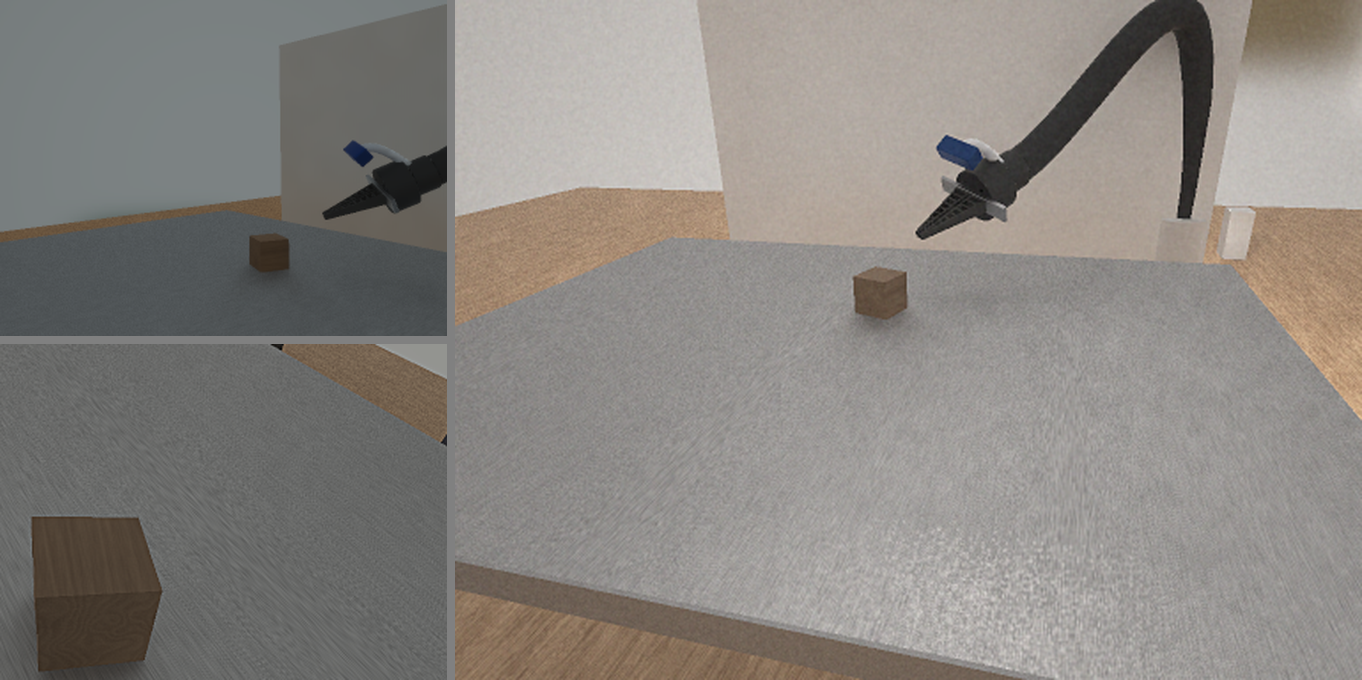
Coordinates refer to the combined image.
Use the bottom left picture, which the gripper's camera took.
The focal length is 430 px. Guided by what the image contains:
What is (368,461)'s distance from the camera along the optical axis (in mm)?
454

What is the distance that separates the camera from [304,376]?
24.92 inches

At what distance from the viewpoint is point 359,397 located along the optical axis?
61.8 cm

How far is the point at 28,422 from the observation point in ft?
1.107

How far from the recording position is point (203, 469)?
1.151 feet
